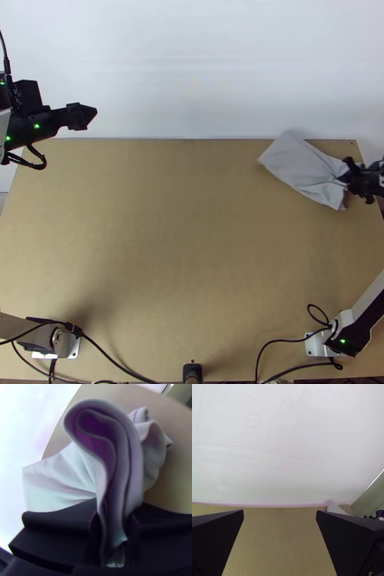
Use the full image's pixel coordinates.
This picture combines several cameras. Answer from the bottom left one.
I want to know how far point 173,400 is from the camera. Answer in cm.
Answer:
Roughly 8cm.
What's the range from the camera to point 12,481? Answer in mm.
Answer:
About 292mm.
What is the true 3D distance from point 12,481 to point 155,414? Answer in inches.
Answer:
Somewhere around 14in.
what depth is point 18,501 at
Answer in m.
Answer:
The camera is 0.36m from point 18,501.
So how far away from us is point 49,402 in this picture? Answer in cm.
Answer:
The camera is 20cm from point 49,402.
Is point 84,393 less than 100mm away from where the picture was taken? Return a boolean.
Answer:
False
